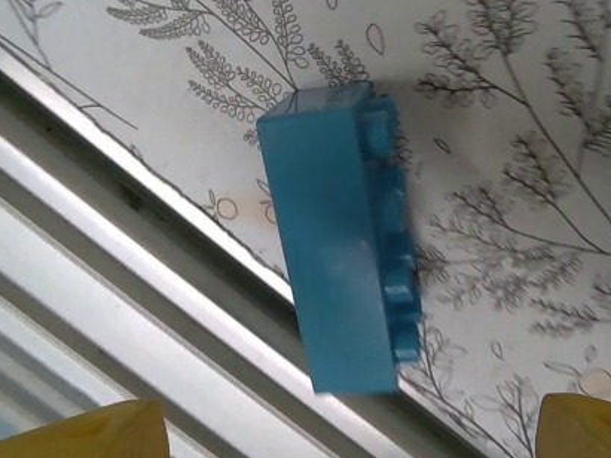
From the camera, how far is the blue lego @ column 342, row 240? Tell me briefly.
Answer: 0.116 m from the camera.
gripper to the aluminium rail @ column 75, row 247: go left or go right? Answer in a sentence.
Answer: The answer is left.
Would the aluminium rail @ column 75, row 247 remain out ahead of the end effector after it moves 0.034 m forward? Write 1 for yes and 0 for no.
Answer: 1
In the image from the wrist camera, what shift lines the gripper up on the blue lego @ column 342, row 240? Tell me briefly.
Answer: About 0.001 m to the left and 0.016 m up.
